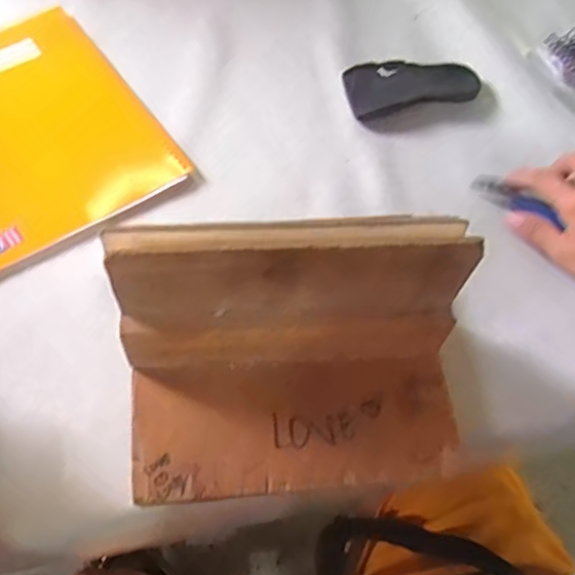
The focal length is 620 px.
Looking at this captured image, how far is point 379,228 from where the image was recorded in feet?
1.134

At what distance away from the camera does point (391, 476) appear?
0.383 m

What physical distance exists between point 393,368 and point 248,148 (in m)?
0.233

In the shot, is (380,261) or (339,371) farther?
(339,371)

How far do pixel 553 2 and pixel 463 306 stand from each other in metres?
0.403

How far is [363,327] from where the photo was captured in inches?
15.84

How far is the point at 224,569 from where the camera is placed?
3.461 feet

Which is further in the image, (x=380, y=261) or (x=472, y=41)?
(x=472, y=41)

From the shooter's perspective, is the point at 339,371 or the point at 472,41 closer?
the point at 339,371

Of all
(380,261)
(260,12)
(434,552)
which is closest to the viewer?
(380,261)

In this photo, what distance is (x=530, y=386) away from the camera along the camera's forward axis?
45.5cm

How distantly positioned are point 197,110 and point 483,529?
452 mm

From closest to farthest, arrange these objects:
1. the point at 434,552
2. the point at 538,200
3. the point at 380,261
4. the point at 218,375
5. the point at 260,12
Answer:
the point at 380,261
the point at 218,375
the point at 538,200
the point at 434,552
the point at 260,12

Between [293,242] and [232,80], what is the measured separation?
287 mm

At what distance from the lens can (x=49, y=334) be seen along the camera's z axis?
1.405 feet

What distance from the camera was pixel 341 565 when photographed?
93.0 cm

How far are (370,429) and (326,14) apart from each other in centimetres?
40.9

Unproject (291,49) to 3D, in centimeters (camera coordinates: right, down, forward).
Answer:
(0.3, -22.4, 58.5)

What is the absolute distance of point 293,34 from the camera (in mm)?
590

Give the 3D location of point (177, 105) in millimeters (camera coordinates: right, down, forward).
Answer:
(-98, -162, 548)

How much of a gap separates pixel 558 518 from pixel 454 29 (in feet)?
3.213

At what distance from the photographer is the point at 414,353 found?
1.364 feet

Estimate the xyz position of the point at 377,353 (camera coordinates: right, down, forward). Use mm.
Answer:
(60, 44, 415)
